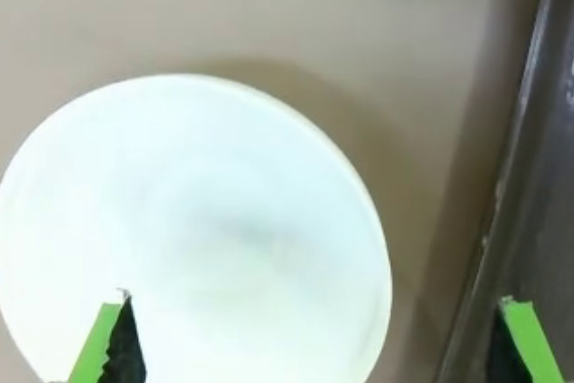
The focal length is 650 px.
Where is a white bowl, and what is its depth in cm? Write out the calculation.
Location: (188, 193)
Edge pixels: (21, 145), (365, 379)
Span in the image = sqrt((365 - 21)**2 + (379 - 145)**2) = 416 px
True span ~ 11.0 cm
Depth = focal length * true span / span in the image = 650 * 11.0 / 416 = 17.2 cm
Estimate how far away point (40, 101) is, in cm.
21.1
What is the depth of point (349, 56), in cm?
19.9
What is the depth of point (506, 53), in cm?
19.4
